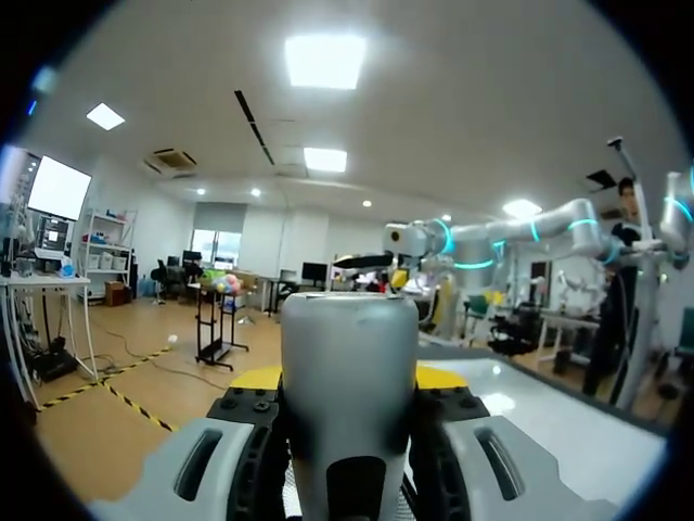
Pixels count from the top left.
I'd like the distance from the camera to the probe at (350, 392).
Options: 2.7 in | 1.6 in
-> 2.7 in
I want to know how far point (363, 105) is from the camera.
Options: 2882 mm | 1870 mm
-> 1870 mm
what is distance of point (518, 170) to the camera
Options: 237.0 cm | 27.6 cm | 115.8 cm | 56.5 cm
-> 237.0 cm
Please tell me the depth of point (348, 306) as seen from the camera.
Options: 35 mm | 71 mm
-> 71 mm
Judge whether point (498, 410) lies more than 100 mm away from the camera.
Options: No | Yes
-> Yes
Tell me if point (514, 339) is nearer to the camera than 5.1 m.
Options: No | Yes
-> Yes
